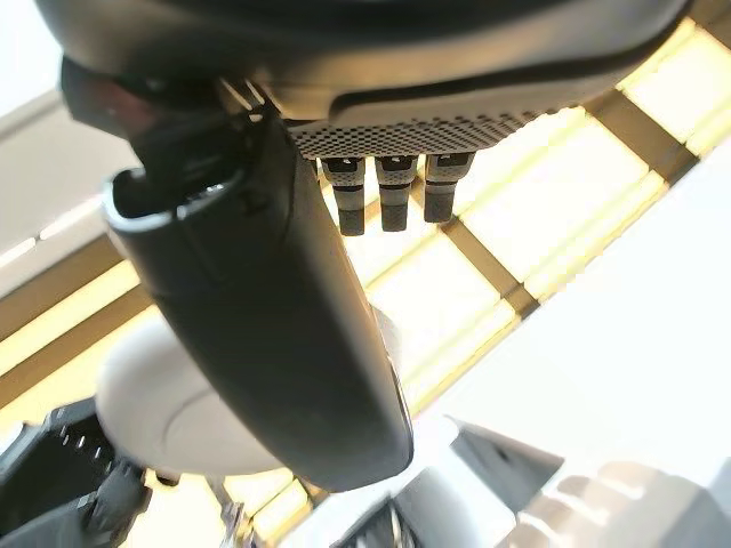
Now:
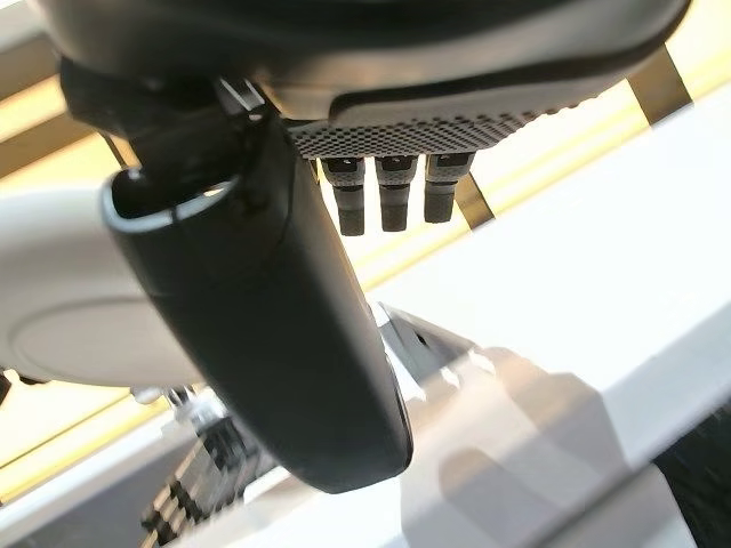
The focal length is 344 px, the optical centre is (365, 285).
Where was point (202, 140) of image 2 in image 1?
on the gripper
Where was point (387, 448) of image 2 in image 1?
on the gripper
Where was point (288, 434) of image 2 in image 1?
on the gripper
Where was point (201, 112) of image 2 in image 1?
on the gripper
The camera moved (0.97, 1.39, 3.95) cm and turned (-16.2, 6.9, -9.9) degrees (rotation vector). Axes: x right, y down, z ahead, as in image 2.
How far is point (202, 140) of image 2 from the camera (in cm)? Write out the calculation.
Same point in image 1: it moves with the camera, so can't triangulate
Depth by eye: about 4.8 cm
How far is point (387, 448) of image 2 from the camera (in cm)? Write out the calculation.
Same point in image 1: it moves with the camera, so can't triangulate
Depth by eye: about 8.7 cm
